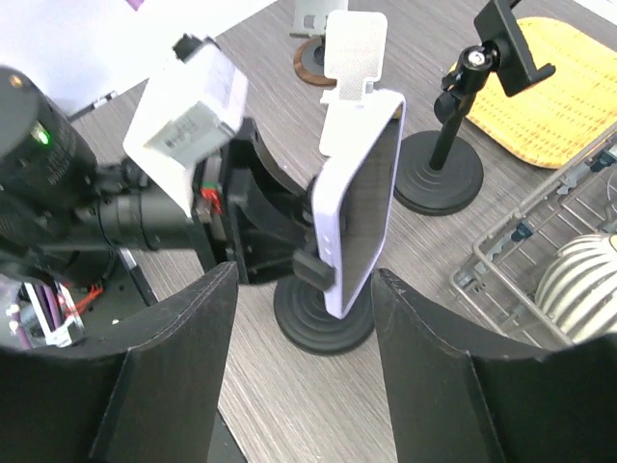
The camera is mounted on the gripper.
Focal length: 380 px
The point at (600, 116) sits 44.1 cm from the camera.
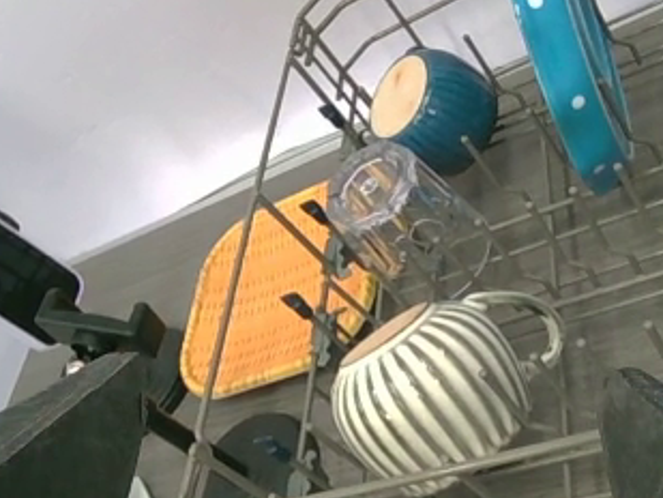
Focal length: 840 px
The point at (129, 445) sits 14.5 cm from the camera.
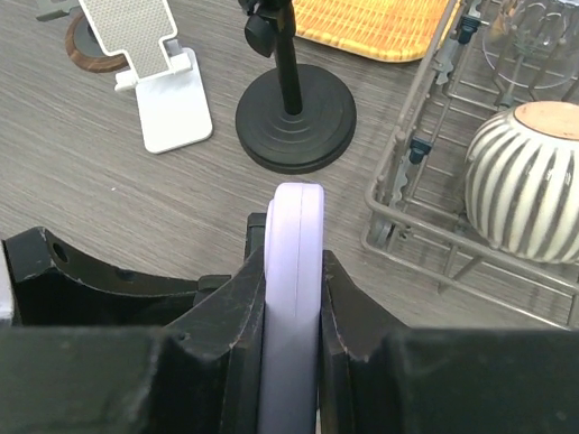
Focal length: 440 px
The point at (498, 412) sits 3.0 cm from the camera.
